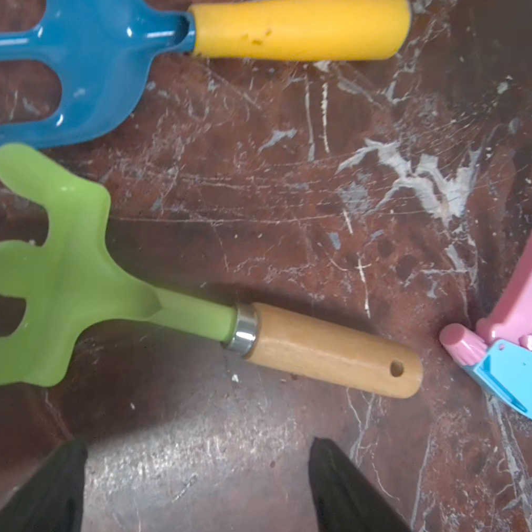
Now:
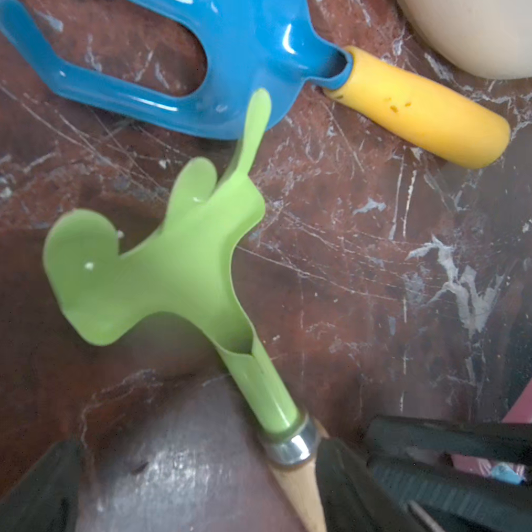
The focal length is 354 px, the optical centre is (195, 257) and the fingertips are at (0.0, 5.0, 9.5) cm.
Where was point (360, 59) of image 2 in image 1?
[201, 13]
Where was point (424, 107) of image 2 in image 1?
[289, 27]
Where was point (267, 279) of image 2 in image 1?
[179, 238]
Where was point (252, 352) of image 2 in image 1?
[164, 306]
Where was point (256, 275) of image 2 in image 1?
[167, 238]
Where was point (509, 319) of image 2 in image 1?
[500, 191]
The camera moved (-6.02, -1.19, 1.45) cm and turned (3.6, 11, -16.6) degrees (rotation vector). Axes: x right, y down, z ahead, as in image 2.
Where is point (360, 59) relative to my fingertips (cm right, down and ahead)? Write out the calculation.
Match in image 1: (201, 13)
Lens distortion: small
Without the rotation = (201, 13) rotated by (-3.6, -11, 16.6) degrees = (199, 47)
Disparity in x = 199 − 360 = -161 px
Pixels from centre = 199 − 195 = 4 px
Depth = (focal length × move right − pixels from centre × move ahead) / disparity = (354 × (-6.02) − 4 × 1.45) / (-161) = (-2131.08 − 5.8) / (-161) = -2136.88 / (-161) = 13.3 cm
Right of the camera ≈ 6.2 cm
Down from the camera ≈ -7.0 cm
Offset = (right, down, depth) − fingertips = (6.2, -7.0, 13.3) − (0.0, 5.0, 9.5) = (6.2, -12.0, 3.8) cm
Between the fingers? no
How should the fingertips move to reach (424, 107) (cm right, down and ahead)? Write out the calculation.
Match in image 1: (289, 27)
Lens distortion: small
Without the rotation = (289, 27) rotated by (-3.6, -11, 16.6) degrees = (271, 90)
Disparity in x = 271 − 424 = -153 px
Pixels from centre = 271 − 195 = 76 px
Depth = (focal length × move right − pixels from centre × move ahead) / disparity = (354 × (-6.02) − 76 × 1.45) / (-153) = (-2131.08 − 110.2) / (-153) = -2241.28 / (-153) = 14.6 cm
Right of the camera ≈ 9.5 cm
Down from the camera ≈ -5.8 cm
Offset = (right, down, depth) − fingertips = (9.5, -5.8, 14.6) − (0.0, 5.0, 9.5) = (9.5, -10.8, 5.1) cm
Between the fingers? no
